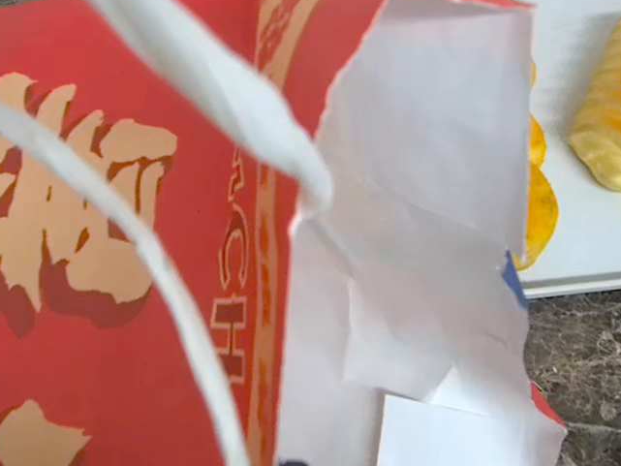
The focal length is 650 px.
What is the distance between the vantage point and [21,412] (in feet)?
0.43

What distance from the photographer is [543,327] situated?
35.6cm

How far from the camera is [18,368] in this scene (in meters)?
0.14

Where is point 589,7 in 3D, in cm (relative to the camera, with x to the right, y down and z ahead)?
(20.7, -16.0, 48.4)

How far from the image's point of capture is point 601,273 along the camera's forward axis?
0.38 meters

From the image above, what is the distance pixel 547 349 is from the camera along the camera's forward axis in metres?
0.35

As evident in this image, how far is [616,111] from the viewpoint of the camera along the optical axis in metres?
0.39

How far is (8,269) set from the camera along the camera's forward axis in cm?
14.6

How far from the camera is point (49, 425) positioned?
12.7 cm

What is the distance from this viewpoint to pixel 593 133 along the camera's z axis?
1.278 ft
